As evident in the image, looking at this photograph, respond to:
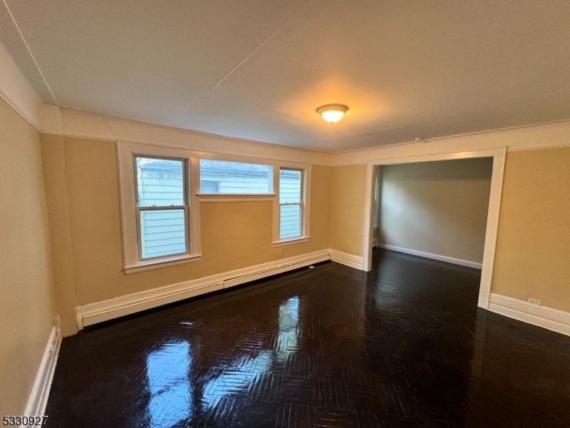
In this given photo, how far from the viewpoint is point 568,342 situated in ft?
9.27

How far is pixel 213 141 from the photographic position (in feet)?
12.4

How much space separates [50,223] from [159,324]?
5.61 feet

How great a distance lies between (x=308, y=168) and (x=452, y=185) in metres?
3.64

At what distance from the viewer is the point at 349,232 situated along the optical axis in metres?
5.47

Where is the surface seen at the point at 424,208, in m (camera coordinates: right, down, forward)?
(3.73, -0.14, 6.26)

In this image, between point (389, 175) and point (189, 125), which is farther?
point (389, 175)

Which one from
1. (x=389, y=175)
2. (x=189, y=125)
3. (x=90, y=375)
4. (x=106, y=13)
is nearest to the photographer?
(x=106, y=13)

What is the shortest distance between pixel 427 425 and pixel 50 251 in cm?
396

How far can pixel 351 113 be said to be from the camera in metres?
2.61

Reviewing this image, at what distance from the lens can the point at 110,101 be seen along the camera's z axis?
2393 millimetres

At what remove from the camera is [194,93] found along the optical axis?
2.16 metres

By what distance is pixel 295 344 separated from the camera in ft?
8.86

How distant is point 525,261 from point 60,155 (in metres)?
5.99

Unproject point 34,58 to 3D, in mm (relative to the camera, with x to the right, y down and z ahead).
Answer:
(-1689, -1050, 1577)

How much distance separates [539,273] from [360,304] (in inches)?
93.1

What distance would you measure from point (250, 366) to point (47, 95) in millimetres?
3295

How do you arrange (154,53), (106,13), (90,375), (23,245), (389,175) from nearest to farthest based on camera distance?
1. (106,13)
2. (154,53)
3. (23,245)
4. (90,375)
5. (389,175)

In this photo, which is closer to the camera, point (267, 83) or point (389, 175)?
point (267, 83)

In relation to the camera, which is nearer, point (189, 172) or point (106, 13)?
point (106, 13)

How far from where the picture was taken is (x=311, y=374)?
7.41 ft

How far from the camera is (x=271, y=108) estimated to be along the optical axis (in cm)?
249

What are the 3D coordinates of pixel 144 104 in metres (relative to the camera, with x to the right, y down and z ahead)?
(-1.47, -1.15, 2.46)
